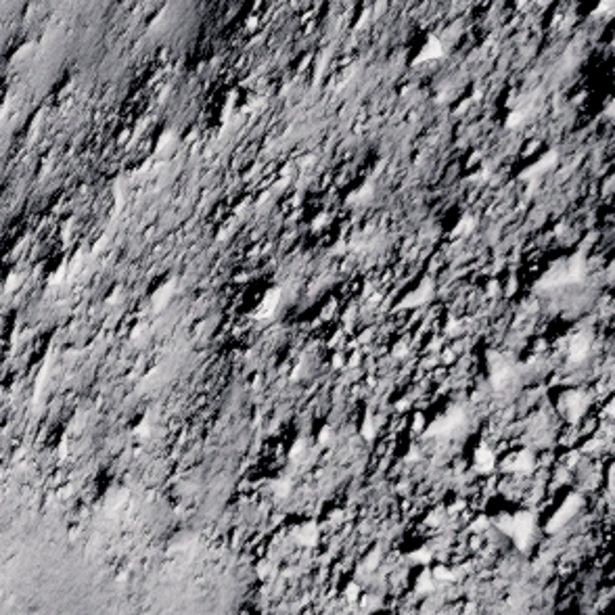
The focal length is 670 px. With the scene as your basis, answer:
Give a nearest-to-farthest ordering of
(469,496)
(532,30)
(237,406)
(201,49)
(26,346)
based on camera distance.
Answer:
(469,496), (532,30), (237,406), (201,49), (26,346)

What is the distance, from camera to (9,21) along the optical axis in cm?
281

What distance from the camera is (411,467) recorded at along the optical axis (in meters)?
1.20

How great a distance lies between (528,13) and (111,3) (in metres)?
1.59

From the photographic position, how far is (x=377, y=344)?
1.29 meters

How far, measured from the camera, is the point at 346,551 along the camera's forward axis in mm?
1244

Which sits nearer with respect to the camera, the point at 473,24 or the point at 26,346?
the point at 473,24

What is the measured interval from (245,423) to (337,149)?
621mm

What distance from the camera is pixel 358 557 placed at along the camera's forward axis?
4.03ft

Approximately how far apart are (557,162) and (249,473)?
830mm

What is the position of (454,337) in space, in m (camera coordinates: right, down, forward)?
(0.25, 0.05, 1.20)

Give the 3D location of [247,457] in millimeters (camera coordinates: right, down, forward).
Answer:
(-130, 303, 1421)

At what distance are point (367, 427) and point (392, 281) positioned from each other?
274 millimetres

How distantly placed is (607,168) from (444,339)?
0.38 m

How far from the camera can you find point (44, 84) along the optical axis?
2.42 metres

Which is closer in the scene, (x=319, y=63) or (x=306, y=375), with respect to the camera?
(x=306, y=375)

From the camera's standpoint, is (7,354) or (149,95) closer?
(149,95)

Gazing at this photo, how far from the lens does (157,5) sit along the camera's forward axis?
6.71ft

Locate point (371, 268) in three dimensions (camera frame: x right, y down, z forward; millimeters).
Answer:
(119, -81, 1335)

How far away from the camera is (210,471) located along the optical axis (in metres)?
1.47

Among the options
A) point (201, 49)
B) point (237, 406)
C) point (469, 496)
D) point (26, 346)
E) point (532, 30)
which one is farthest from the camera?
point (26, 346)

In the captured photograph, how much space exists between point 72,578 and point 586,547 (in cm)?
121

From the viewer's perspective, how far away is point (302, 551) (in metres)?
1.30
